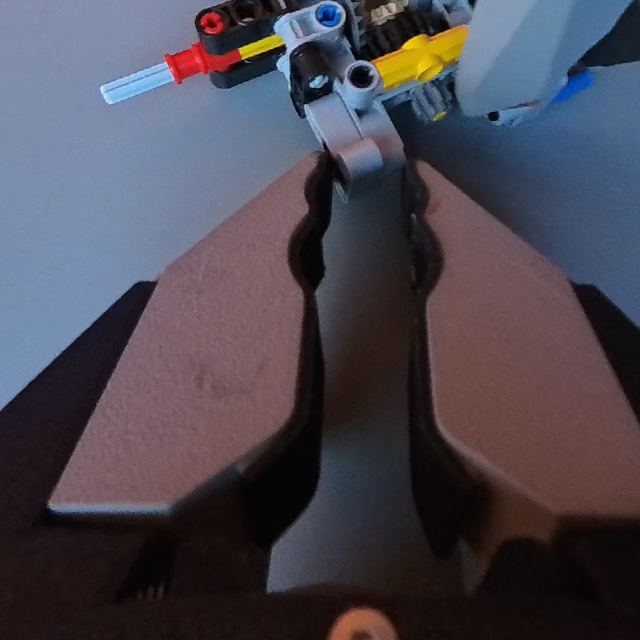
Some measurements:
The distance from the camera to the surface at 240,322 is 9 cm.
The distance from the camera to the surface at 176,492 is 7 cm.
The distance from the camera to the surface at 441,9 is 13 cm.
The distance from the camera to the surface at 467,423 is 7 cm.
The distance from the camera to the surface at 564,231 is 15 cm.
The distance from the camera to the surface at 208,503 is 7 cm.
